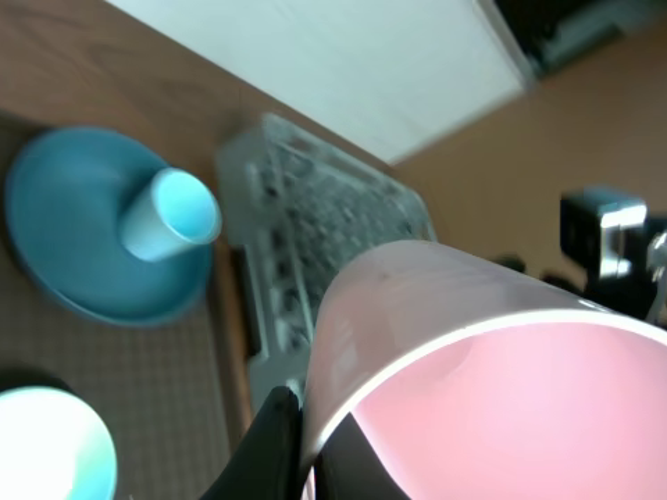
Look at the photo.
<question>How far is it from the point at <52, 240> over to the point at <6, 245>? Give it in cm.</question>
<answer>3.7cm</answer>
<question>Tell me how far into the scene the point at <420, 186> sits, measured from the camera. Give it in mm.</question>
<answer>1138mm</answer>
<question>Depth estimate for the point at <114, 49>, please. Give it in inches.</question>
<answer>21.8in</answer>
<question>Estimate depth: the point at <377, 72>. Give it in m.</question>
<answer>0.861m</answer>
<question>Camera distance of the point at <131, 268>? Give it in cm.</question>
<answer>45.0cm</answer>
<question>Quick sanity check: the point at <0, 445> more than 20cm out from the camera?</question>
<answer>yes</answer>
